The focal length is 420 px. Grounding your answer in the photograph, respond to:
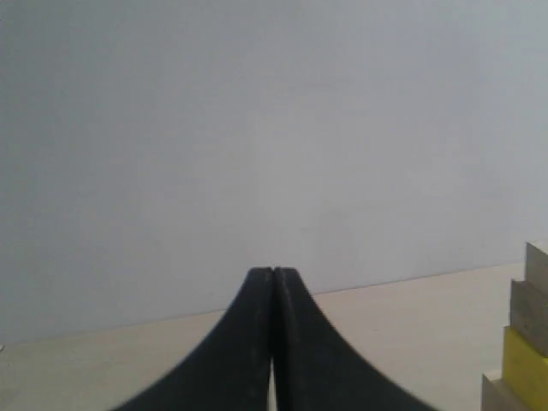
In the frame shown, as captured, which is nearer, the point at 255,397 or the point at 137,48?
the point at 255,397

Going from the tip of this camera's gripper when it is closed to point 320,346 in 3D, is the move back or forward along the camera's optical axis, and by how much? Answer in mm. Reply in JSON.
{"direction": "back", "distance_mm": 42}

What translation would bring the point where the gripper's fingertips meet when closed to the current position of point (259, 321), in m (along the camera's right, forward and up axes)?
(-0.004, -0.033, 0.004)

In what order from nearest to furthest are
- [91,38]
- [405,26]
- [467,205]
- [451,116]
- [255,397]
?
[255,397], [91,38], [405,26], [451,116], [467,205]

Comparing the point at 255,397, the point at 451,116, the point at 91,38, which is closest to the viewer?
the point at 255,397

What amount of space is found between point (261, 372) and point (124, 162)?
613 millimetres

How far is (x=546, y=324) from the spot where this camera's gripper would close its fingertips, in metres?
0.33

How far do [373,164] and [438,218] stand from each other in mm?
165

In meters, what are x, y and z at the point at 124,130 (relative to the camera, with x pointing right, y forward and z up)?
(-0.218, 0.624, 0.082)

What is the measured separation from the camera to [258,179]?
68.0 centimetres

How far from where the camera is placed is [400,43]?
657mm

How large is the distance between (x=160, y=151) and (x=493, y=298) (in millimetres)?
584

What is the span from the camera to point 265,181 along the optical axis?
68.3 centimetres

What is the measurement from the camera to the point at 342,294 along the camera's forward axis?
0.74 metres

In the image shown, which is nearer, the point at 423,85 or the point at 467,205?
the point at 423,85

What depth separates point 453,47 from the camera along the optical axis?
0.67 meters

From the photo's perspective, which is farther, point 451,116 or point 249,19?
point 451,116

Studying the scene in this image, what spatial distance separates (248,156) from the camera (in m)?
0.67

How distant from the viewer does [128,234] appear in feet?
2.19

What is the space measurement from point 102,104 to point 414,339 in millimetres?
562

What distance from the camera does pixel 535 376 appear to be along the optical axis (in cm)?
36.6

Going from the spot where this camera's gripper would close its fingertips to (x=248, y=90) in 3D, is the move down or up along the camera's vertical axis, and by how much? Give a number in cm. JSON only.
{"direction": "up", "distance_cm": 17.7}

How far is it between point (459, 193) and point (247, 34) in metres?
0.45

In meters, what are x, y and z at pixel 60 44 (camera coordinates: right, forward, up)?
(-0.288, 0.579, 0.192)

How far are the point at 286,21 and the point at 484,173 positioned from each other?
43.2 cm

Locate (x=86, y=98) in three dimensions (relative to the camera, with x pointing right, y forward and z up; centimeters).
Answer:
(-26.4, 60.3, 12.4)

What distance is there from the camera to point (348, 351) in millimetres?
77
